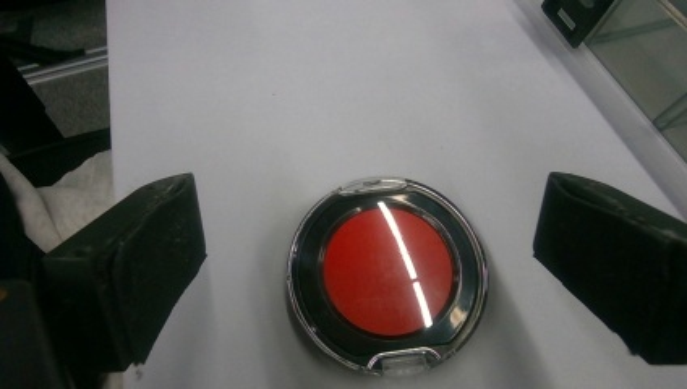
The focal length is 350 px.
Input: What's the z-distance of pixel (x=341, y=179) from the camera? Reply in plain English.
Output: Looks like 13.1 cm.
Input: Farther one, pixel (x=307, y=209) or pixel (x=496, y=365)? Reply in plain English.
Output: Pixel (x=307, y=209) is further away.
Input: How far is pixel (x=226, y=273) from where the picture was taken? Reply in plain English.
Output: It's 11.6 cm away.
Input: In three-dimensional space, how far apart are pixel (x=413, y=154) and pixel (x=593, y=51)? Reply in plain English.
Output: Roughly 9.6 cm.
